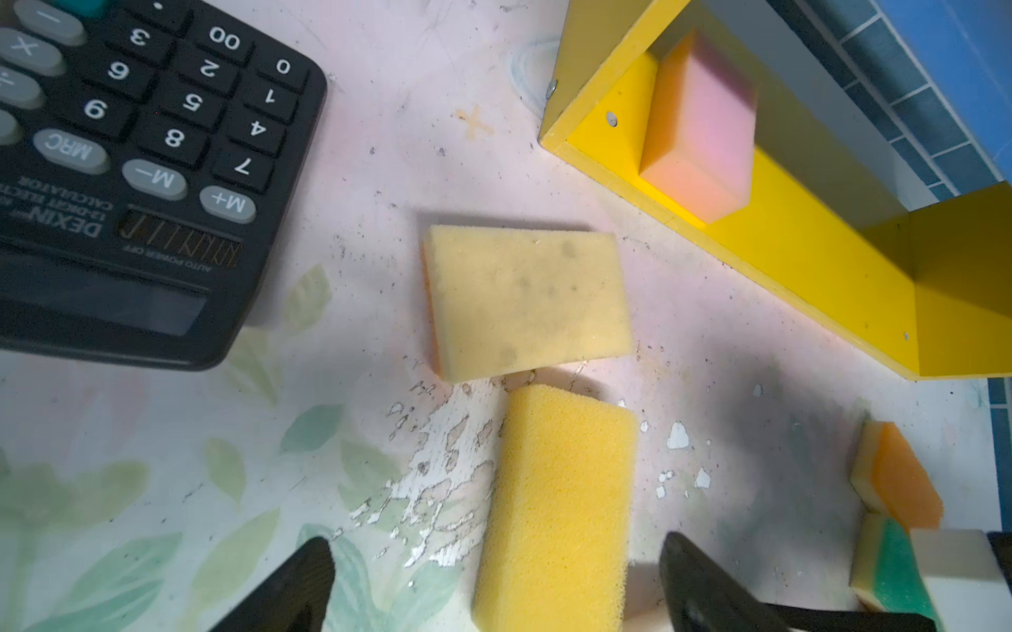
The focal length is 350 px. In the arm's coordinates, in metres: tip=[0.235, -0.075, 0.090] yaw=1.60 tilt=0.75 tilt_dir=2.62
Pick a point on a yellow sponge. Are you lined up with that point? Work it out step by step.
Yellow sponge: at (559, 509)
Going straight down, the gripper lands at: (411, 487)
Gap right in the image: about 0.065 m
Gap up in the image: about -0.011 m
Image right, in the arm's axes = (cos(yaw), sin(yaw)) = (cos(1.60), sin(1.60)) = (-0.029, 1.000)
Image up, in the arm's axes = (-sin(yaw), cos(yaw)) = (-1.000, -0.029)
Move = gap right * image right + gap up * image up = 0.065 * (-0.029, 1.000) + (-0.011) * (-1.000, -0.029) = (0.009, 0.065) m
Goal = tip + move = (0.235, -0.075) + (0.009, 0.065) = (0.244, -0.010) m
Distance to move = sqrt(0.009^2 + 0.065^2) = 0.066 m
Lined up (within 0.02 m)? 0.066 >= 0.02, so no
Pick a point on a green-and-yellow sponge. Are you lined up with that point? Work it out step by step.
Green-and-yellow sponge: at (892, 569)
Going straight down, the gripper lands at: (411, 487)
Gap right in the image: about 0.412 m
Gap up in the image: about -0.098 m
Image right, in the arm's axes = (cos(yaw), sin(yaw)) = (cos(1.60), sin(1.60)) = (-0.029, 1.000)
Image up, in the arm's axes = (-sin(yaw), cos(yaw)) = (-1.000, -0.029)
Move = gap right * image right + gap up * image up = 0.412 * (-0.029, 1.000) + (-0.098) * (-1.000, -0.029) = (0.086, 0.415) m
Goal = tip + move = (0.235, -0.075) + (0.086, 0.415) = (0.321, 0.340) m
Distance to move = sqrt(0.086^2 + 0.415^2) = 0.424 m
Lined up (within 0.02 m)? 0.424 >= 0.02, so no
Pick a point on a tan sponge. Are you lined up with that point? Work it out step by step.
Tan sponge: at (526, 300)
Going straight down, the gripper lands at: (411, 487)
Gap right in the image: about 0.050 m
Gap up in the image: about 0.084 m
Image right, in the arm's axes = (cos(yaw), sin(yaw)) = (cos(1.60), sin(1.60)) = (-0.029, 1.000)
Image up, in the arm's axes = (-sin(yaw), cos(yaw)) = (-1.000, -0.029)
Move = gap right * image right + gap up * image up = 0.050 * (-0.029, 1.000) + 0.084 * (-1.000, -0.029) = (-0.085, 0.048) m
Goal = tip + move = (0.235, -0.075) + (-0.085, 0.048) = (0.150, -0.027) m
Distance to move = sqrt((-0.085)^2 + 0.048^2) = 0.098 m
Lined up (within 0.02 m)? 0.098 >= 0.02, so no
